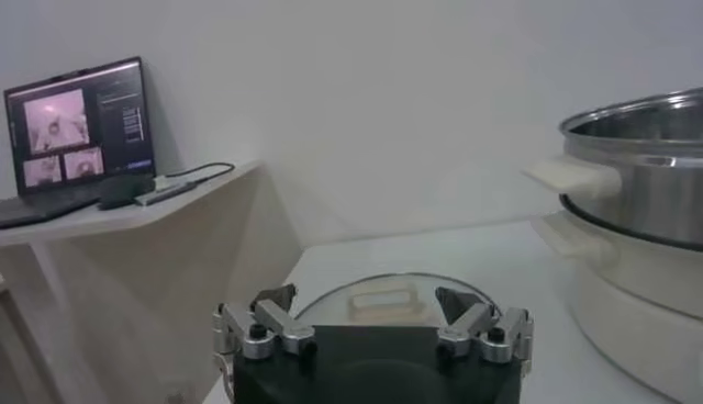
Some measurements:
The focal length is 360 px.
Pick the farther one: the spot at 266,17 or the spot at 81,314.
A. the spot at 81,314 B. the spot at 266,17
A

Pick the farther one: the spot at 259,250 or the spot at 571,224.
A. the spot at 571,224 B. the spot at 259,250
B

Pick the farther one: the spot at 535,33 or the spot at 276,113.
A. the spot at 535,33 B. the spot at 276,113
B

